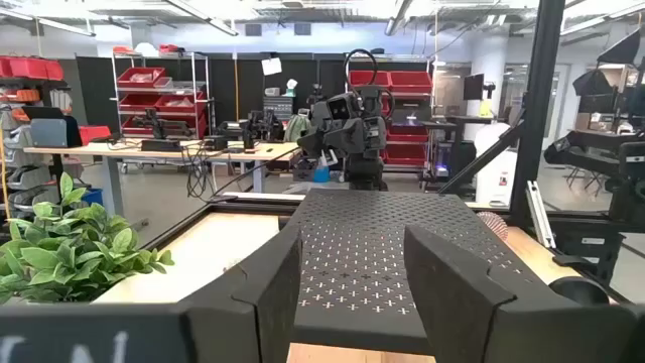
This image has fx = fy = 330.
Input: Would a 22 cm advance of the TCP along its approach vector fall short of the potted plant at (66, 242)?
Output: No.
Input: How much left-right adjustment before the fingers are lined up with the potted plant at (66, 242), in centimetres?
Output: About 25.7 cm left.
